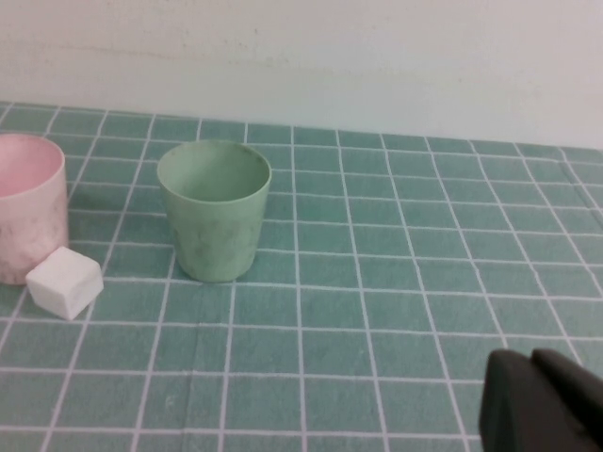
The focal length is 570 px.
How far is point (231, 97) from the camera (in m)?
0.622
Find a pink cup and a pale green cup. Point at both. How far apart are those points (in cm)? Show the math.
Pink cup: at (28, 209), depth ≈ 36.8 cm
Pale green cup: at (215, 206), depth ≈ 36.7 cm
Gap across the image ≈ 11.9 cm
Depth gap = 36.8 - 36.7 = 0.1 cm
Straight-line distance = √(gap across the image² + depth gap²) = √(11.9² + 0.1²) = 11.9 cm
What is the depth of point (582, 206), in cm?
56.8
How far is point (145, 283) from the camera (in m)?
0.430
